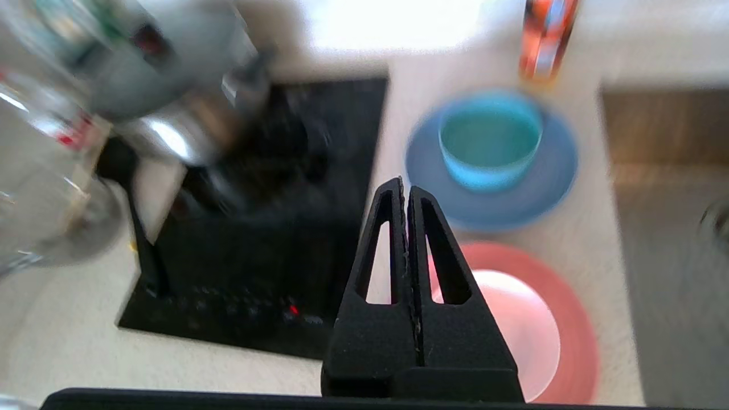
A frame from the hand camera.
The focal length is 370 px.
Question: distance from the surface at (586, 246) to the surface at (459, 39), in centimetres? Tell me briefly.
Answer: The distance separating the surface at (586, 246) and the surface at (459, 39) is roughly 33.4 cm.

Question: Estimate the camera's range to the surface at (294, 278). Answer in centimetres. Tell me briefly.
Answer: Along the camera's viewing axis, the surface at (294, 278) is 43.6 cm out.

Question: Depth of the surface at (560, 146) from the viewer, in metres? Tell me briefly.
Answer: From where the picture was taken, the surface at (560, 146) is about 0.424 m away.

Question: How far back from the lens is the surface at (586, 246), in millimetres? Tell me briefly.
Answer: The surface at (586, 246) appears at a camera distance of 385 mm.

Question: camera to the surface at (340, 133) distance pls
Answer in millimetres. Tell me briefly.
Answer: In this image, the depth of the surface at (340, 133) is roughly 537 mm.

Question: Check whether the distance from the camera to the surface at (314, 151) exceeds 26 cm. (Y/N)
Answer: Y

